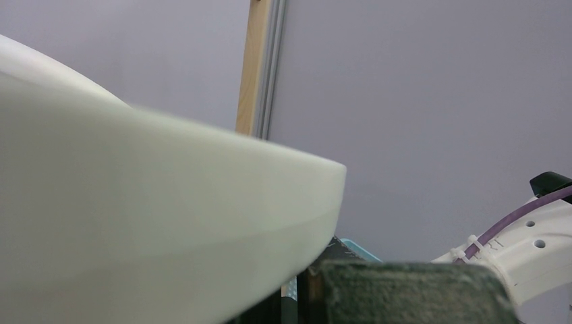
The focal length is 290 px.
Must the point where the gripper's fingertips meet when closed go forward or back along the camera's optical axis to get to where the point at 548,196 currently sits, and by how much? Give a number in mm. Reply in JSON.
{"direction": "forward", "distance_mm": 117}

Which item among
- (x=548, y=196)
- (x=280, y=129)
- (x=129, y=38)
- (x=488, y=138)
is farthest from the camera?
(x=280, y=129)

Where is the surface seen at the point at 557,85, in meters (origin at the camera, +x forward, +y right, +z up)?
(0.537, 0.497, 0.143)

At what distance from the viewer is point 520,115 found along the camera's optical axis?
1.898 ft

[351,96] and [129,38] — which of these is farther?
[351,96]

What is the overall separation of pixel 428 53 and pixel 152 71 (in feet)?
1.916

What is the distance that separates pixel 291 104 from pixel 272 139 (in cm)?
12.9

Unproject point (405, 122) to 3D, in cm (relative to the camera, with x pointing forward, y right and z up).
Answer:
(69.9, 27.7, 9.5)

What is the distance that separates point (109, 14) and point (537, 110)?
0.804m

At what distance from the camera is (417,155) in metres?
0.700

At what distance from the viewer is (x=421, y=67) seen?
65.3 centimetres

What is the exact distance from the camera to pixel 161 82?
1.950 feet

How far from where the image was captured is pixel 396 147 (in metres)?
0.723

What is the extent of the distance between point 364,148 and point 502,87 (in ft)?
1.045

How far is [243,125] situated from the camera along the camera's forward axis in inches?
18.00

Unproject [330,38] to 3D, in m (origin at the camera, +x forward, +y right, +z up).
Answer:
(0.745, 0.101, 0.317)

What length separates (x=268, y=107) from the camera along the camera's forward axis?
87.9 cm

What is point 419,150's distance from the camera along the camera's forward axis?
696 mm

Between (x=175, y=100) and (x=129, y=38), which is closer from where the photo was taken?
(x=129, y=38)

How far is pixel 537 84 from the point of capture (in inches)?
21.74

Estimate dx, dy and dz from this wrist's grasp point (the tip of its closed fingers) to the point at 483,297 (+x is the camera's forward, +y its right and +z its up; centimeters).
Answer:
(-11.9, 2.1, 0.5)

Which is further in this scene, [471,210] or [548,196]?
[471,210]

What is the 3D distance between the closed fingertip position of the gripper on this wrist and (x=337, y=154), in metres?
0.673

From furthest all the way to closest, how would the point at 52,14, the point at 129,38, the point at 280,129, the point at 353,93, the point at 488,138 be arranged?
the point at 280,129, the point at 353,93, the point at 488,138, the point at 129,38, the point at 52,14

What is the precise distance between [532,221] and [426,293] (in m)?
0.304

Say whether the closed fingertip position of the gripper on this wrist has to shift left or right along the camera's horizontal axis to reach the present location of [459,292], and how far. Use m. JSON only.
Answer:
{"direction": "right", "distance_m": 0.018}

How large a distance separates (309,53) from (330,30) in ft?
0.264
